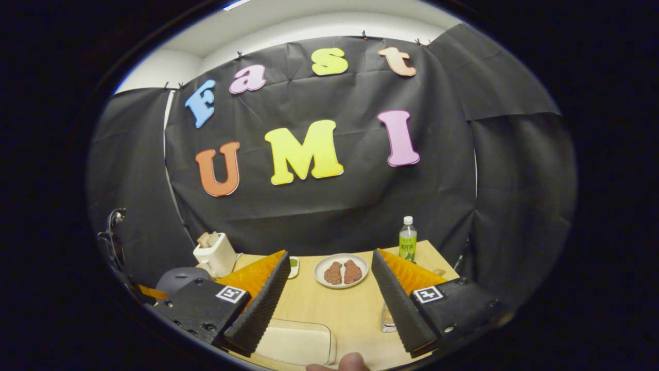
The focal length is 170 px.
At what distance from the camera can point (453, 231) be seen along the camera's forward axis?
0.727m

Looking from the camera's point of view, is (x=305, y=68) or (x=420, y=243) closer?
(x=420, y=243)

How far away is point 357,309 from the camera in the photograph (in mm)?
344

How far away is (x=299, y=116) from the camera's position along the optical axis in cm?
71.8

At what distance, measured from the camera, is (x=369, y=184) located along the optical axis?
73.6cm

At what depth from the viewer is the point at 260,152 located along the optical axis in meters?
0.736

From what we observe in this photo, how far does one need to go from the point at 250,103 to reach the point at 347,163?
630 mm

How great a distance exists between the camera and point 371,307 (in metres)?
0.344

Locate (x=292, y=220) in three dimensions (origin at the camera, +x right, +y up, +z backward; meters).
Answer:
(-0.184, -0.176, -0.775)

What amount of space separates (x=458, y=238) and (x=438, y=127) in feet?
2.432

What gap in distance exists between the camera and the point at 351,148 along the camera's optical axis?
0.728 metres

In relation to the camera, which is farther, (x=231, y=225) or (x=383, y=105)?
(x=231, y=225)

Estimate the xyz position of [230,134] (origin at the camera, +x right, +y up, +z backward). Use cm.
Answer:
(-53.1, 32.9, -71.2)

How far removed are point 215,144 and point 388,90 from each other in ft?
3.193

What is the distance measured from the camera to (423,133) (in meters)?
0.684

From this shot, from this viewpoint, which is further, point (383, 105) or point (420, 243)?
point (383, 105)

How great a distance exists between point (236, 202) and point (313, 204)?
0.415m
